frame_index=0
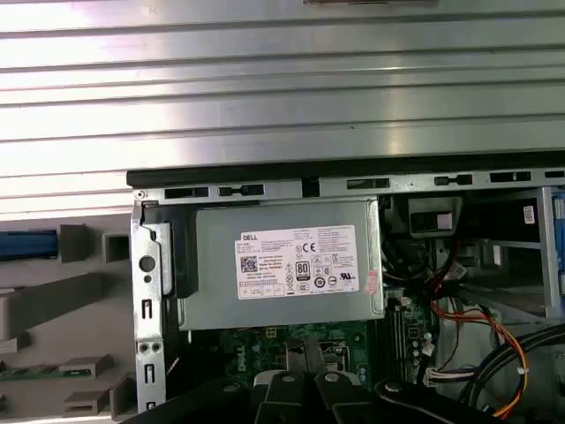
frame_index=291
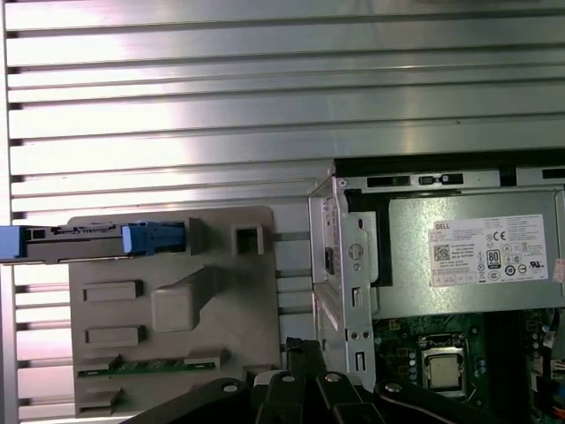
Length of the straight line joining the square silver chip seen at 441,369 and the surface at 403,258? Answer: 20.5 centimeters
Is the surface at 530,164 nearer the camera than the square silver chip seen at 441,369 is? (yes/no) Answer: yes
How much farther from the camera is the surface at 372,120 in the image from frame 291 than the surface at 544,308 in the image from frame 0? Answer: 14.8 centimeters
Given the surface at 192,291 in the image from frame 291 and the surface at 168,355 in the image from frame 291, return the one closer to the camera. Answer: the surface at 192,291 in the image from frame 291
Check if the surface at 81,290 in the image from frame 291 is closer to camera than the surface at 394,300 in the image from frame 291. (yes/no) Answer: no
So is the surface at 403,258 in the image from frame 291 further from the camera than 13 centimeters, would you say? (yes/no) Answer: yes
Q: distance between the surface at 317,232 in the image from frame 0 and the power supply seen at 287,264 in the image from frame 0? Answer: 2.8 centimeters
